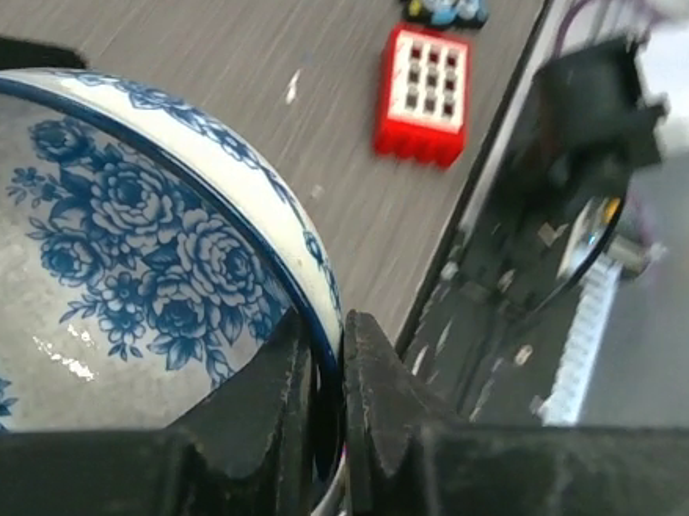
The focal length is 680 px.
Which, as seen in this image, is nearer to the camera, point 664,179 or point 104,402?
point 104,402

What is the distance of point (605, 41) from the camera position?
0.40 metres

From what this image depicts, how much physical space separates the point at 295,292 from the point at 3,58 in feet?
1.35

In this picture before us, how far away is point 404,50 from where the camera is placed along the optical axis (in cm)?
51.3

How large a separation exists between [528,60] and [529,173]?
0.15 metres

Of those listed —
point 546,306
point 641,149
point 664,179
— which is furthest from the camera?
point 664,179

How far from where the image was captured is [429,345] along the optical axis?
0.47 meters

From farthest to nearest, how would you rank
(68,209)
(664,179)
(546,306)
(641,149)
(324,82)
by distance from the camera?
(664,179)
(324,82)
(546,306)
(641,149)
(68,209)

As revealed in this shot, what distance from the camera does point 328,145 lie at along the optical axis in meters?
0.51

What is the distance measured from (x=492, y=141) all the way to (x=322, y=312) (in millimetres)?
464

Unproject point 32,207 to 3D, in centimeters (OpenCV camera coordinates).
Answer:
(-7.5, -1.2, 16.2)

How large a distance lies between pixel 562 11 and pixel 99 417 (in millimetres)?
565

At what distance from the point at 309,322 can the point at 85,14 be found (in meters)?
0.47

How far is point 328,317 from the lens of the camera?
0.386ft

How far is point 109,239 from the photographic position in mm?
167

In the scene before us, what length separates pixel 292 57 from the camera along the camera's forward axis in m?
0.53

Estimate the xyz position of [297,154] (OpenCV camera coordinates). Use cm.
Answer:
(-3.5, -7.7, 50.1)

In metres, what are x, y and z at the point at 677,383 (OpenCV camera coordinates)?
(0.246, 0.093, 0.506)

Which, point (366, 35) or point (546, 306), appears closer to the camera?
point (546, 306)

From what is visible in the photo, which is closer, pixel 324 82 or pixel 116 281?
pixel 116 281

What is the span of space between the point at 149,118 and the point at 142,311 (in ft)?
0.26

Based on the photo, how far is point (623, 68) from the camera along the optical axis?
1.296 ft

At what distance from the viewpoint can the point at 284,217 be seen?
0.12 metres
